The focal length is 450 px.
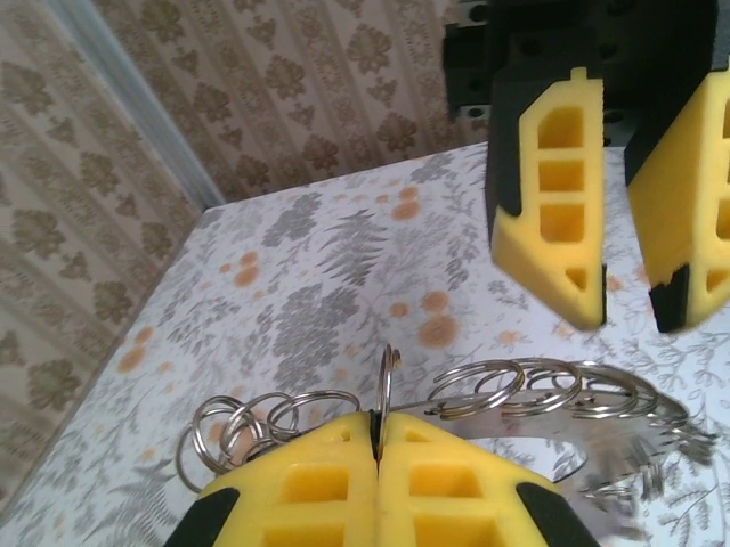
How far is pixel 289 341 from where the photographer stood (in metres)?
0.50

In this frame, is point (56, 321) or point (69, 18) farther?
point (69, 18)

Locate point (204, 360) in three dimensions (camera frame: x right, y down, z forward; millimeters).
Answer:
(-194, 102, 524)

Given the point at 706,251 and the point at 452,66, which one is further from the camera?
the point at 452,66

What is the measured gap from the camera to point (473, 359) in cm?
39.9

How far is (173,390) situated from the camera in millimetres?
507

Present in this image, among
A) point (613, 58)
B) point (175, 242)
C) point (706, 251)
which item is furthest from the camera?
point (175, 242)

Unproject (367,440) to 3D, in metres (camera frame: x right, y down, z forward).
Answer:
(0.000, 0.029, 0.078)

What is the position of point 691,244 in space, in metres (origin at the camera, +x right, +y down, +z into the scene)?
(0.079, -0.007, 0.107)

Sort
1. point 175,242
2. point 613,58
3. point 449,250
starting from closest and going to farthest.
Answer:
1. point 613,58
2. point 449,250
3. point 175,242

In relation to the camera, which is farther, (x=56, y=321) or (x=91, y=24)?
(x=91, y=24)

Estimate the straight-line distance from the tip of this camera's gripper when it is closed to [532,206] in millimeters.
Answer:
68

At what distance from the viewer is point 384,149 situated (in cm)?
75.2

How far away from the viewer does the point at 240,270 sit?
637mm

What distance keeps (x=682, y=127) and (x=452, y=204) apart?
1.516 ft

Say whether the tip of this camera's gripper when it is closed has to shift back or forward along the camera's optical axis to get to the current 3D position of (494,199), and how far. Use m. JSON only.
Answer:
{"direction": "forward", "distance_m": 0.026}

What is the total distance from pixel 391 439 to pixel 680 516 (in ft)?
0.96

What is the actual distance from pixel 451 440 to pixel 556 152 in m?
0.08

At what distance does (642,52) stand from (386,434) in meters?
0.12

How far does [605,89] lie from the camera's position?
0.456ft

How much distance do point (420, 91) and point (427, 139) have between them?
0.263 ft

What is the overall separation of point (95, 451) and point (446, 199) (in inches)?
19.94

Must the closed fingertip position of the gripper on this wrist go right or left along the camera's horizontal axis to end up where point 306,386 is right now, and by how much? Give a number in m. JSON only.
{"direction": "left", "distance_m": 0.064}

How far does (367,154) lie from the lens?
0.76m

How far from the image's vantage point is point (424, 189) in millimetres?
620

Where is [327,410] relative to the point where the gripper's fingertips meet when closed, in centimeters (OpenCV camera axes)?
(-4.0, 9.3, 32.1)

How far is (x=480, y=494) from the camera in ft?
0.21
